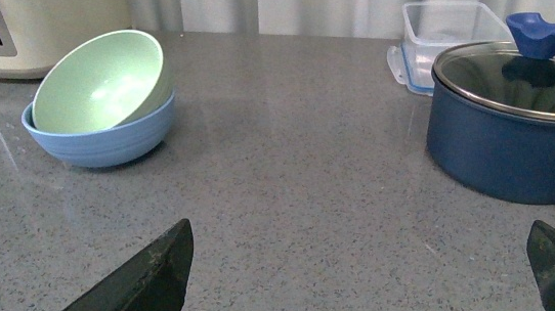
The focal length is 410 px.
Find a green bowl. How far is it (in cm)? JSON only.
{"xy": [115, 80], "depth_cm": 43.2}
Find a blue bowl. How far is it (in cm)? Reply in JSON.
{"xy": [119, 144], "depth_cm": 35.7}
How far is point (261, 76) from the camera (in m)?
0.597
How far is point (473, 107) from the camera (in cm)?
32.6
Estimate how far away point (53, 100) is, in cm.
39.6
